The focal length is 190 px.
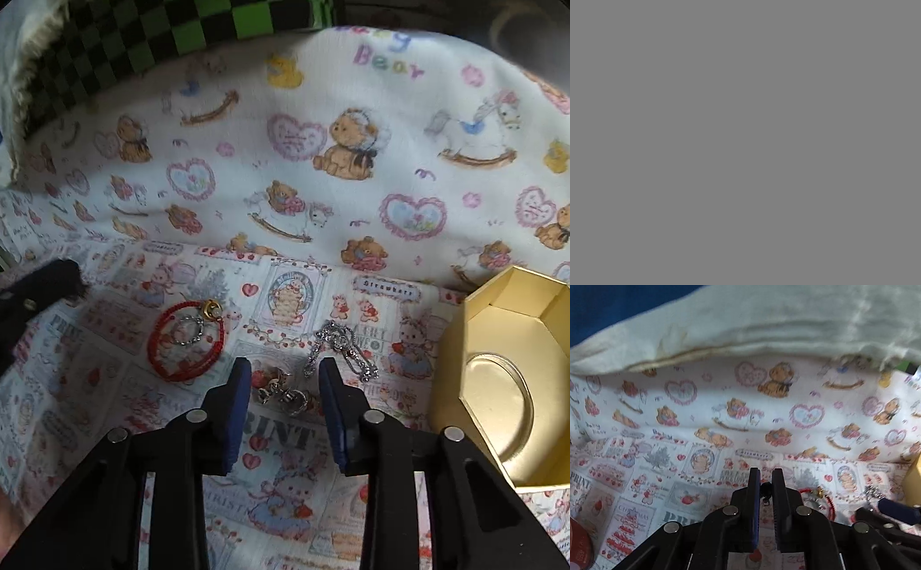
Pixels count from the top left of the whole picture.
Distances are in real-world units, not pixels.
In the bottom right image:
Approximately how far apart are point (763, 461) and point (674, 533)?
0.156 meters

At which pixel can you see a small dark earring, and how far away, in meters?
[765,490], 0.115 meters

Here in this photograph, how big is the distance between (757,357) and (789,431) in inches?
3.53

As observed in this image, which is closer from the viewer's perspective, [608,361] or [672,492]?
[608,361]

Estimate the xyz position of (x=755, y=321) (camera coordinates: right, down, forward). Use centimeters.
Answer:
(0.4, -4.9, 7.8)

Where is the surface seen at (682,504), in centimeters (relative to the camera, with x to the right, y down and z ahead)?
(-6.2, 7.3, 16.6)

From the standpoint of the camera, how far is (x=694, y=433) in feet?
0.727

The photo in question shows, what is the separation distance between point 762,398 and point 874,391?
0.114 m

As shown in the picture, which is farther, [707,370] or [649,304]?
[707,370]

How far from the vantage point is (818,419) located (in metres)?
0.188

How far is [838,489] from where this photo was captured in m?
0.189

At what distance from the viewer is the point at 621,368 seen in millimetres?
121

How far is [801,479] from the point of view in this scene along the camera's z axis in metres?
0.198

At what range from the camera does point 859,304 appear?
0.056m

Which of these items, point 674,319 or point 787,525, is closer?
point 787,525

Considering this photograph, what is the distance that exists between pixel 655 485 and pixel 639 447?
0.066 m

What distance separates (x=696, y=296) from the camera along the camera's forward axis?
83 mm

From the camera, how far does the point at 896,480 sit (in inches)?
7.62
